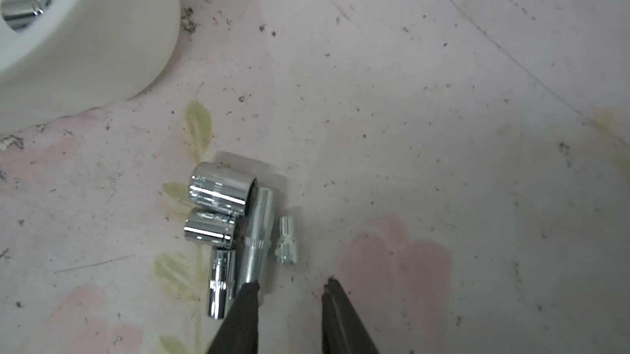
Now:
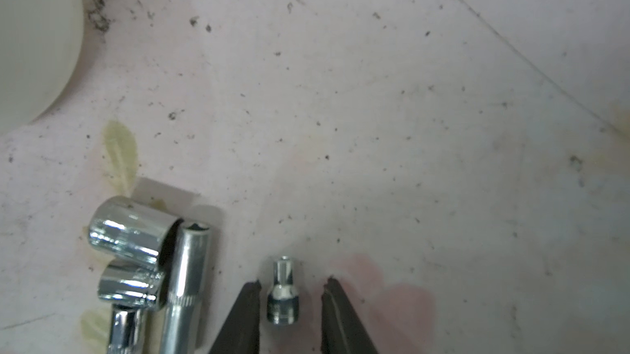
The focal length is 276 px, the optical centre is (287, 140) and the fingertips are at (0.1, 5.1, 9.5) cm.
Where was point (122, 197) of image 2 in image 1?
[202, 161]
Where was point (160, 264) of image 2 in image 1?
[245, 212]
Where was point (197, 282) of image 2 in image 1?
[266, 230]
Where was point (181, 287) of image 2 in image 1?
[255, 232]
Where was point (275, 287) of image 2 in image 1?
[319, 238]
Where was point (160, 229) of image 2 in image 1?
[245, 185]
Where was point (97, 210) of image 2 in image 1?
[195, 169]
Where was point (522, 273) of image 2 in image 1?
[522, 235]
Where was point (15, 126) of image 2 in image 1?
[116, 101]
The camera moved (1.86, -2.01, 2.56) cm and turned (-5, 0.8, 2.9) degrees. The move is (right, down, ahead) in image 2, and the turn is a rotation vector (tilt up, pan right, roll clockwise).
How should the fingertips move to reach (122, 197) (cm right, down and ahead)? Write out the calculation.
Match in image 1: (202, 161)
Lens distortion: small
Corrected for the turn = (202, 161) rotated by (5, -0.8, -2.9) degrees = (199, 141)
Shift in x = 199 - 122 = 77 px
Pixels from centre = 199 - 287 = -88 px
Depth = (focal length * move right - pixels from centre * move ahead) / shift = (276 * 1.86 - (-88) * 2.56) / 77 = (513.36 - (-225.28)) / 77 = 738.64 / 77 = 9.6 cm
Right of the camera = (x - centre x) * depth / focal length = (122 - 287) * 9.6 / 276 = -5.7 cm
Down from the camera = (y - centre y) * depth / focal length = (197 - 140) * 9.6 / 276 = 2.0 cm
Offset = (right, down, depth) - fingertips = (-5.7, 2.0, 9.6) - (0.1, 5.1, 9.5) = (-5.8, -3.1, 0.1) cm
Between the fingers? no
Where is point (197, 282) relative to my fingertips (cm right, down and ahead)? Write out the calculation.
Match in image 1: (266, 230)
Lens distortion: small
Corrected for the turn = (266, 230) rotated by (5, -0.8, -2.9) degrees = (267, 205)
Shift in y = 205 - 282 = -77 px
Pixels from centre = 205 - 140 = 65 px
Depth = (focal length * move down - pixels from centre * move ahead) / shift = (276 * (-2.01) - 65 * 2.56) / (-77) = (-554.76 - 166.4) / (-77) = -721.16 / (-77) = 9.4 cm
Right of the camera ≈ -3.0 cm
Down from the camera ≈ 4.5 cm
Offset = (right, down, depth) - fingertips = (-3.0, 4.5, 9.4) - (0.1, 5.1, 9.5) = (-3.1, -0.6, -0.1) cm
Between the fingers? maybe
